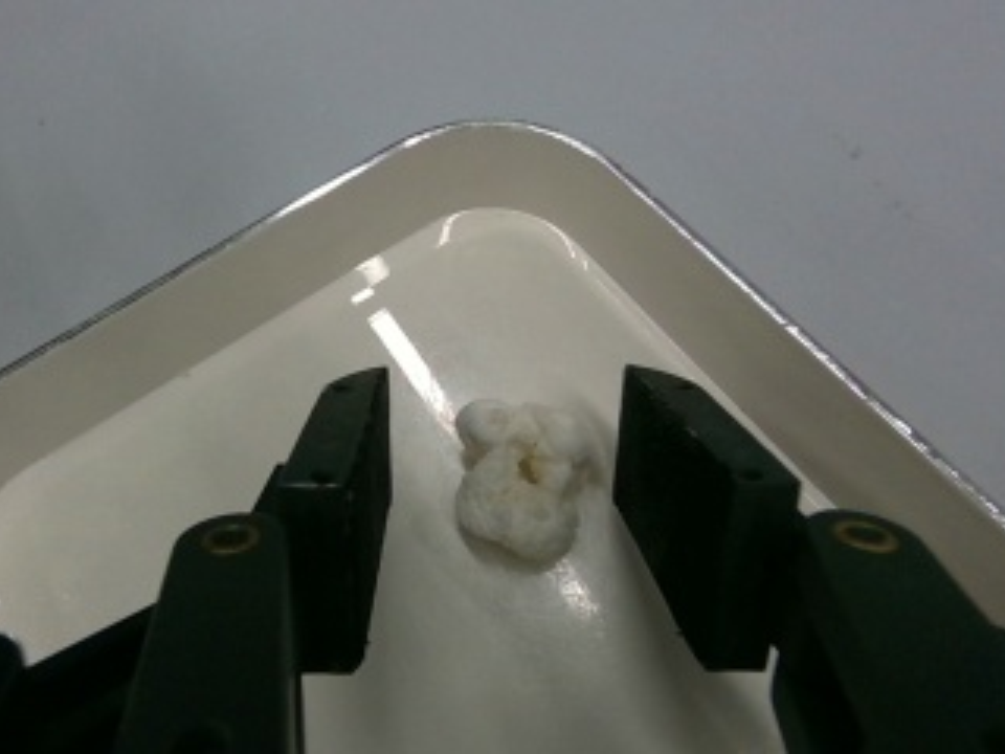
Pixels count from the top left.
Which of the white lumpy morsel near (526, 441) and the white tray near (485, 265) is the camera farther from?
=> That would be the white tray.
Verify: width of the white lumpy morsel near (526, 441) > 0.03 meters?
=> no
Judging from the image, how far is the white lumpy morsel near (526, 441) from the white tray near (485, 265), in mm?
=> About 46 millimeters apart.
